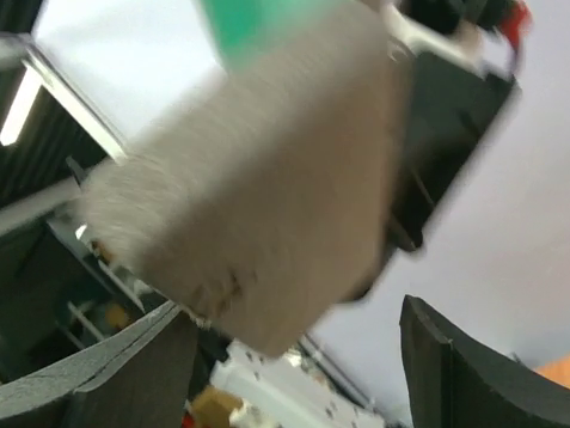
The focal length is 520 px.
[request] Camera distance of pixel (279, 409)? A rough figure will do.
[reply] 0.54 meters
[request] Looking at this photo, would you say pixel (420, 66) is nearer to the camera than pixel (557, 360)?
[reply] Yes
[request] What depth does the camera see pixel (24, 7) at? A rough figure will do.
[reply] 3.23 meters
[request] How far away does pixel (433, 343) sit from the point where this was shot? A rough figure will do.
[reply] 0.10 meters
[request] Along the viewing direction, how far away is pixel (527, 224)? A rough figure will do.
[reply] 0.66 meters
[request] What's the depth of pixel (447, 139) in this frame? A rough figure will do.
[reply] 0.23 meters
[request] how far apart pixel (420, 66) and pixel (433, 343)
A rough figure will do.
[reply] 0.20 meters
